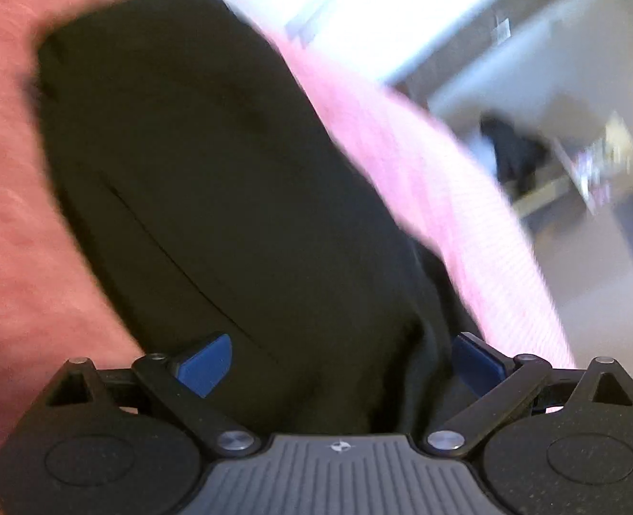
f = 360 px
1. Tell me the distance between the camera and pixel 265,0. [cm] A rough figure will do. Use a full sentence.
The range from the camera to pixel 265,0 is 106 centimeters.
2. What's the additional depth of pixel 497,52 compared with pixel 555,109? [cm] A rough figure will do. Use a full sentence.
Compared with pixel 555,109, pixel 497,52 is farther from the lens by 31 centimeters.
3. In this picture, how far from the camera is pixel 399,203? [cm] A rough figure will do. Use a full sentence.
Pixel 399,203 appears at a camera distance of 43 centimeters.
4. How much farther away does pixel 423,60 sit than pixel 614,368? [cm] A rough figure will do. Use a full sentence.
Along the optical axis, pixel 423,60 lies beyond pixel 614,368 by 252 centimeters.
5. Distance of pixel 526,395 from the lens? [cm] A rough figure will do. Use a full sentence.
Along the camera's viewing axis, pixel 526,395 is 7 centimeters out.
